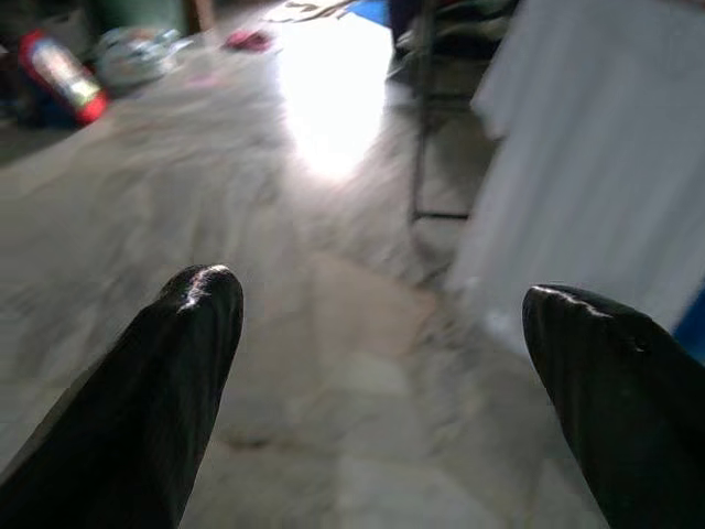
How far do you reckon the spot at (472, 378) is from the spot at (62, 324)?
[A] 443.5 cm
[B] 260.6 cm
[C] 153.1 cm
[D] 90.0 cm
Answer: [D] 90.0 cm
How far do you reckon the spot at (596, 216) is from the spot at (401, 476)?
[A] 56.0 cm
[B] 30.9 cm
Answer: [A] 56.0 cm
How far do you reckon the spot at (239, 245) is from the spot at (513, 220)?
[A] 109.6 cm
[B] 70.0 cm
Answer: [B] 70.0 cm
Report the depth value at the spot at (239, 245).
[A] 119.7 cm
[B] 17.7 cm
[C] 33.5 cm
[D] 63.4 cm
Answer: [A] 119.7 cm
